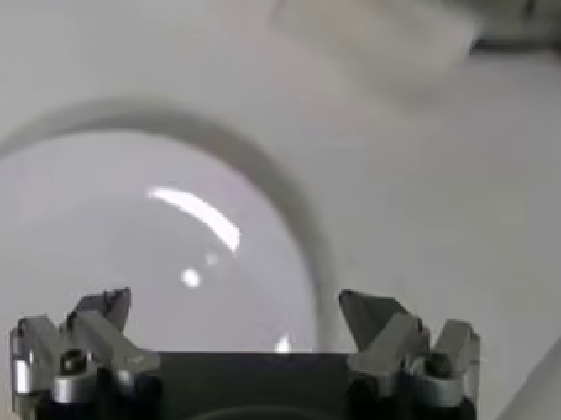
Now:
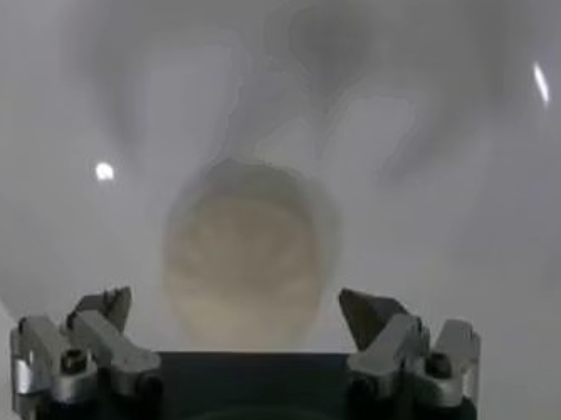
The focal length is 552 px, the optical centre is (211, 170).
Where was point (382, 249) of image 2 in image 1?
hidden
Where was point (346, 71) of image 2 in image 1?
[174, 302]
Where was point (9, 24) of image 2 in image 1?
out of view
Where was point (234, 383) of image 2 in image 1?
on the gripper
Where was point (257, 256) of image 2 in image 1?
hidden
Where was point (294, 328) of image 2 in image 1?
out of view
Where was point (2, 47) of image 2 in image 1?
out of view
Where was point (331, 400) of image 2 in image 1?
on the gripper
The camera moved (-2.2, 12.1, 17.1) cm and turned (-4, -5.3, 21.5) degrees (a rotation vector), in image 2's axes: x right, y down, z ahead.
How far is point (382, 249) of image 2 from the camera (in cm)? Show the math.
Same point in image 1: hidden, so can't triangulate
Estimated depth ≈ 29.3 cm
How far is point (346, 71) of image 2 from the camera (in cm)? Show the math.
Same point in image 1: (174, 302)
Lens distortion: small
Without the rotation = (174, 302) rotated by (4, 5.3, -21.5) degrees = (267, 258)
Parallax in y = 258 − 71 = 187 px
Pixels from centre = 258 − 170 = 88 px
Depth = (focal length × move down − pixels from centre × move ahead) / parallax = (552 × 12.1 − 88 × 17.1) / 187 = (6679.2 − 1504.8) / 187 = 5174.4 / 187 = 27.7 cm
